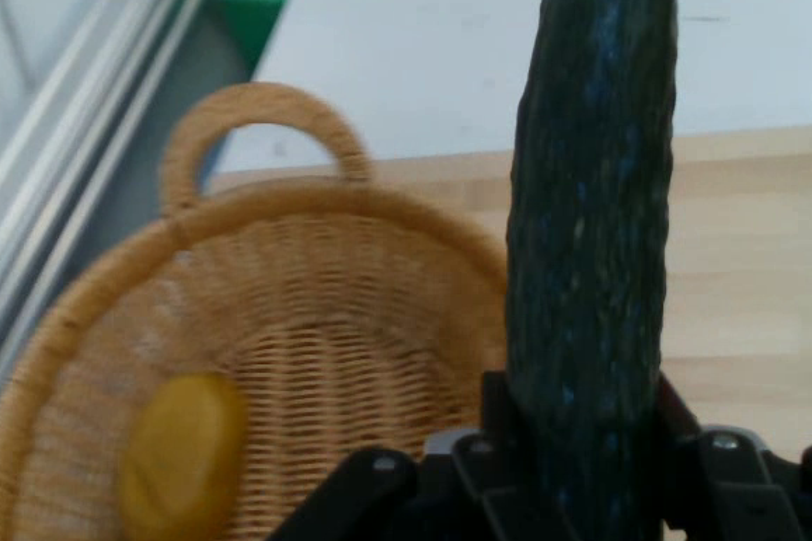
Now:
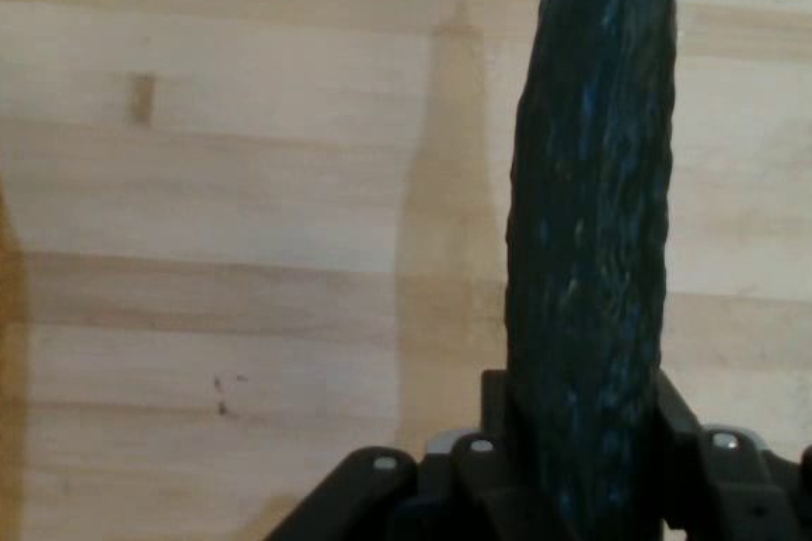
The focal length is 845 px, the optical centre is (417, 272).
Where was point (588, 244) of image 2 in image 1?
moved
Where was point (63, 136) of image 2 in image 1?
hidden
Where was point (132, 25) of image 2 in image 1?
hidden
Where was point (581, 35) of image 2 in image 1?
moved
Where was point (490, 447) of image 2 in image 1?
on the gripper
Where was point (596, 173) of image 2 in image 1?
moved
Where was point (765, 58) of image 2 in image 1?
out of view
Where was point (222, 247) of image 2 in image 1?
hidden
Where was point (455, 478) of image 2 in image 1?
on the gripper
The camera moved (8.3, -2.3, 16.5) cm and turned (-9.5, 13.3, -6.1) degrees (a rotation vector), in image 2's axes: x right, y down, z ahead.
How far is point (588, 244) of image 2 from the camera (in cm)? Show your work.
Same point in image 1: it moved, so can't triangulate
Depth by eye ≈ 15.0 cm
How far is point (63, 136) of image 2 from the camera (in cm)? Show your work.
Same point in image 1: hidden, so can't triangulate
Depth by eye ≈ 30.1 cm
